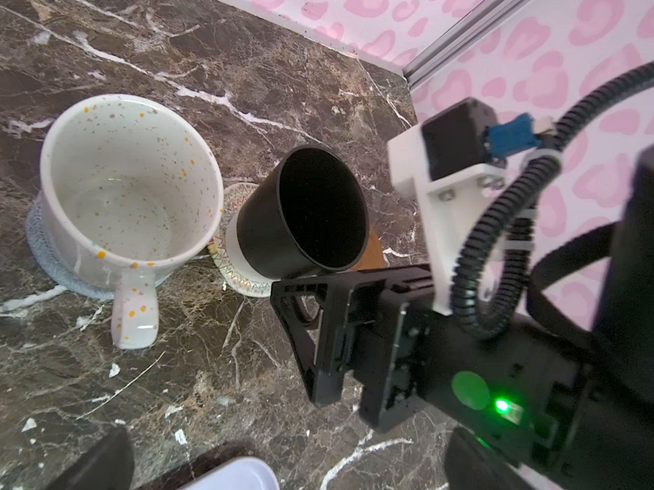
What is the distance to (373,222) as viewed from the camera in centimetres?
45.3

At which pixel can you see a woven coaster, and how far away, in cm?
(230, 268), 28.8 cm

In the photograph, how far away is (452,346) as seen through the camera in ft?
0.50

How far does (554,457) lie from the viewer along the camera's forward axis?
127mm

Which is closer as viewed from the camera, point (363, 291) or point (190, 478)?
point (363, 291)

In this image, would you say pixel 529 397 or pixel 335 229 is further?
pixel 335 229

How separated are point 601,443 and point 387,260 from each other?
0.34 m

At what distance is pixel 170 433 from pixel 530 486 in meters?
0.24

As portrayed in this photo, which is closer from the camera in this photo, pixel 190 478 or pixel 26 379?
pixel 26 379

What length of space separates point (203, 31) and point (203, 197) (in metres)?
0.23

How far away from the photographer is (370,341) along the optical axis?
0.514 feet

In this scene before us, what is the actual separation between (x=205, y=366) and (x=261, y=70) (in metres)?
0.31

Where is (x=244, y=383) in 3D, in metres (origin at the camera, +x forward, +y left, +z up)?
(0.275, 0.073, -0.113)

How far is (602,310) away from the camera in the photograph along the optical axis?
0.11 metres

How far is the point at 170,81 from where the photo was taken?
0.30m

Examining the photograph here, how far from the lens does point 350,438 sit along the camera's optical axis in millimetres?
336

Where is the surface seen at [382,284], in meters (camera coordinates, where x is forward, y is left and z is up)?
(0.162, -0.025, -0.018)

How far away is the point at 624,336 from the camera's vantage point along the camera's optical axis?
0.340ft
